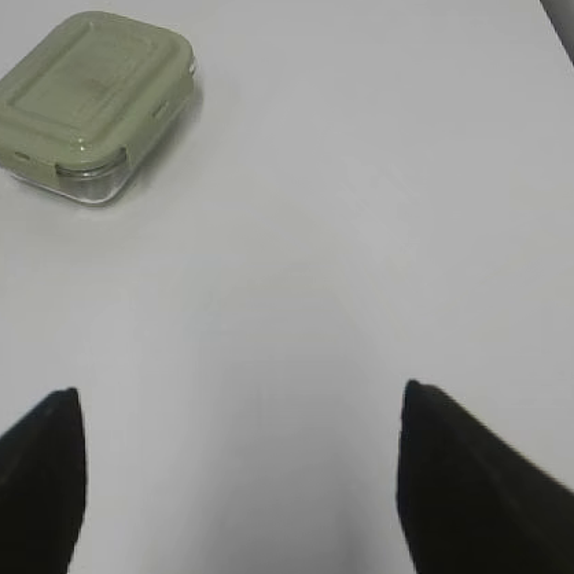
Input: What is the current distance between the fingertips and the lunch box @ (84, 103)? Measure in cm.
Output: 34.6 cm
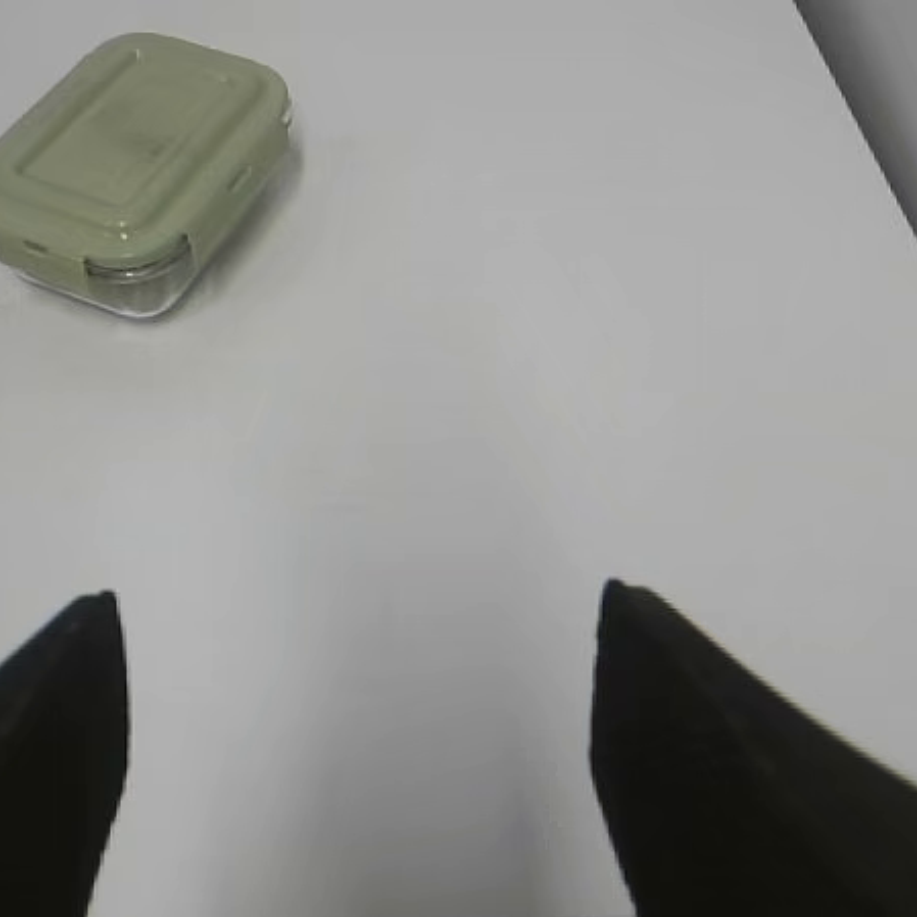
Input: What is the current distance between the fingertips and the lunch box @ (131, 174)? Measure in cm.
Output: 34.5 cm
